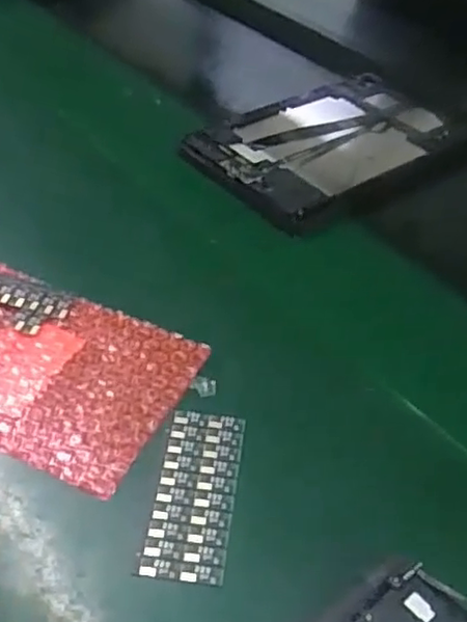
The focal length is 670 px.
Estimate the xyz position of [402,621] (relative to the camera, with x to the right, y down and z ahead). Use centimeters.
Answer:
(7.2, 13.2, 28.0)

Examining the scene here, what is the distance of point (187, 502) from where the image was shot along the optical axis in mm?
341

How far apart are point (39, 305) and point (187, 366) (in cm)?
10.6

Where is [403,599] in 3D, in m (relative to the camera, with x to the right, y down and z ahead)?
(0.074, 0.126, 0.286)

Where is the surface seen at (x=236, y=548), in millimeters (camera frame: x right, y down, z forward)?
(1, 119, 330)

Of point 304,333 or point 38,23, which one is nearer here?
point 304,333

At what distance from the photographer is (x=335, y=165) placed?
1.879ft

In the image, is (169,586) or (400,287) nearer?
(169,586)

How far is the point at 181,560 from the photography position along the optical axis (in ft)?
1.047

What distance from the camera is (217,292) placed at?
19.49 inches

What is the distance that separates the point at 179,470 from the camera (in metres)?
0.354

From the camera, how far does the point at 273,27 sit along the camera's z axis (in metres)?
0.824

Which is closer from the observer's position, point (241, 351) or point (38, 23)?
point (241, 351)

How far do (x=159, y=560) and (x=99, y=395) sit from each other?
0.106 metres

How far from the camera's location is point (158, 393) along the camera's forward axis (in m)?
0.386

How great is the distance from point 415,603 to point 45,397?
0.736 ft

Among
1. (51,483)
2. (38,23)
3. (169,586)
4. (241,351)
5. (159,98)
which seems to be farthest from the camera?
(38,23)

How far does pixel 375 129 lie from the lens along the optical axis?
60.6 centimetres

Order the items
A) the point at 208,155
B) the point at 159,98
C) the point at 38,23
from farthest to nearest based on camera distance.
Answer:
the point at 38,23, the point at 159,98, the point at 208,155

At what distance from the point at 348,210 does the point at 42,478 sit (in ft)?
1.031

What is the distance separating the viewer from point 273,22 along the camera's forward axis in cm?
82.9

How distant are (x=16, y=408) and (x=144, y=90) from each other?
1.294 feet

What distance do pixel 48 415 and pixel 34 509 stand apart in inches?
2.18
